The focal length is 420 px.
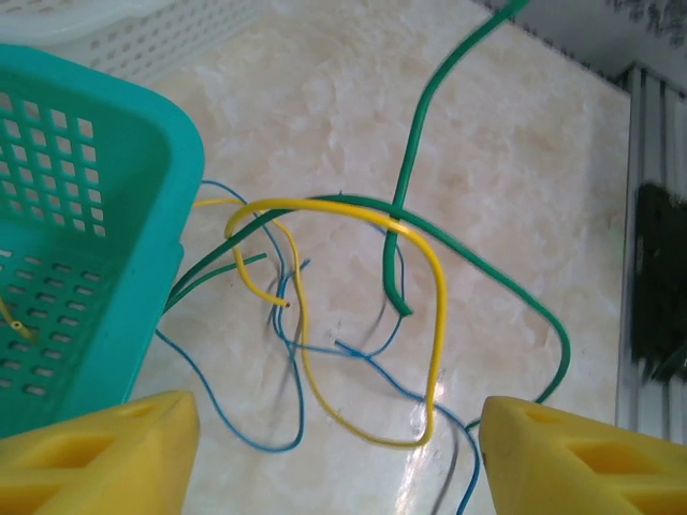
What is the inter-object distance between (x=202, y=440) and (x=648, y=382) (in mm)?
330

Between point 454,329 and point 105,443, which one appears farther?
point 454,329

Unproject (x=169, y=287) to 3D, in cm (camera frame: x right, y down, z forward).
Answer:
(-5.7, 0.9, 14.3)

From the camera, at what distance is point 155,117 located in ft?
0.549

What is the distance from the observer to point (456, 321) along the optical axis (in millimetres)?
296

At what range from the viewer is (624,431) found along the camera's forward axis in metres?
0.074

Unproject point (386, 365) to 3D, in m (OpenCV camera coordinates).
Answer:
(0.032, 0.066, 0.267)

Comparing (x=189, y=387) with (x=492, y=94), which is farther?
(x=492, y=94)

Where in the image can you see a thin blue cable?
(257, 444)

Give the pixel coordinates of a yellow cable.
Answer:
(439, 322)

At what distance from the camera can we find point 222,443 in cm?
22.1

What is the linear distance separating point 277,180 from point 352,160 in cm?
6.5

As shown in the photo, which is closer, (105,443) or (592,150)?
(105,443)

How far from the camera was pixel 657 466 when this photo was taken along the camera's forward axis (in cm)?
6.4

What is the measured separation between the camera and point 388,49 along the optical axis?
398 millimetres

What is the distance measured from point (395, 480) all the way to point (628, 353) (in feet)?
0.734

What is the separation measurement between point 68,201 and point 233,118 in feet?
0.453

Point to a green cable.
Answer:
[413,140]

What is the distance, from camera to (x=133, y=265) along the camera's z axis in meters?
0.141

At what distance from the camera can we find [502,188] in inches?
14.41
